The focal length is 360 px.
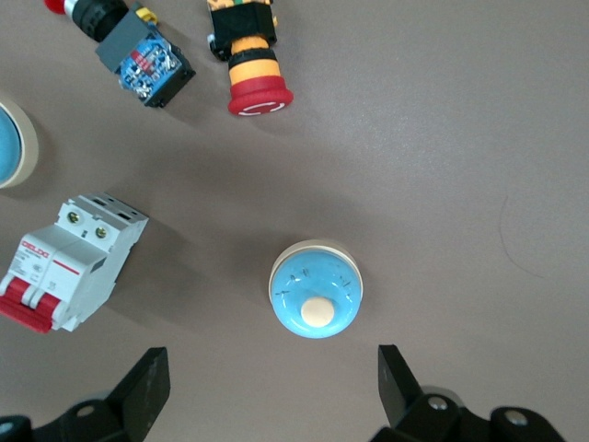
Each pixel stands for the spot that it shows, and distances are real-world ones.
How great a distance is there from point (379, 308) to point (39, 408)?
0.923ft

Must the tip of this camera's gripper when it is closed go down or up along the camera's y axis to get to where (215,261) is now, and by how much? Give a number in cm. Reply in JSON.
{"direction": "up", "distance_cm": 3.2}

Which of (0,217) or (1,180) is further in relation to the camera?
(0,217)

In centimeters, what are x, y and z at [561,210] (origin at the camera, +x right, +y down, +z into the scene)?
(17.7, -0.8, 23.5)

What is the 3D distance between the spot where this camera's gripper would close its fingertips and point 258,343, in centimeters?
10.7

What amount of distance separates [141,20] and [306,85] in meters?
0.098

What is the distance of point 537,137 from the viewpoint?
0.224 m

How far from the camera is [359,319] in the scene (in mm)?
259

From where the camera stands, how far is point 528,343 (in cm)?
25.9

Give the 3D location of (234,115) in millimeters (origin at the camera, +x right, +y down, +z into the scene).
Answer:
(-40, -68, 226)

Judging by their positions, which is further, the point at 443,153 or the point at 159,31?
the point at 443,153

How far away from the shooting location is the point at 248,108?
0.201 m

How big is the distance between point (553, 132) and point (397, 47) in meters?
0.113

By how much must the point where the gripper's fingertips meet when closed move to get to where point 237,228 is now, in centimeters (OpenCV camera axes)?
(-2.9, -5.5, 8.0)

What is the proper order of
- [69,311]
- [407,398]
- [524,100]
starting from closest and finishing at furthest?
[407,398] → [69,311] → [524,100]

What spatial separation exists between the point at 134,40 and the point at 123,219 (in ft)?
0.333

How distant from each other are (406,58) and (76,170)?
225mm

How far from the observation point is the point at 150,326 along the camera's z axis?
0.263 meters

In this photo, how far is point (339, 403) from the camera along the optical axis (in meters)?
0.276

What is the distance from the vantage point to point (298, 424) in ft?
0.922

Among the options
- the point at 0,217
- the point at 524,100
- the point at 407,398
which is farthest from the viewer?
the point at 0,217

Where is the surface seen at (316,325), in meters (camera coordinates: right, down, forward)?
(0.012, 0.063, 0.217)

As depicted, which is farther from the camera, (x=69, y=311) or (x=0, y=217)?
(x=0, y=217)

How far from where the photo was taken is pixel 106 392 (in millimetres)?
278

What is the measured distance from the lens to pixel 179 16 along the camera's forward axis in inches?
8.37

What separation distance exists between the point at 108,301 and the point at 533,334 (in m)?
0.312

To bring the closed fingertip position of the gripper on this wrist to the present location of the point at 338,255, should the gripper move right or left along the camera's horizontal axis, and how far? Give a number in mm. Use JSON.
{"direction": "right", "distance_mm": 38}
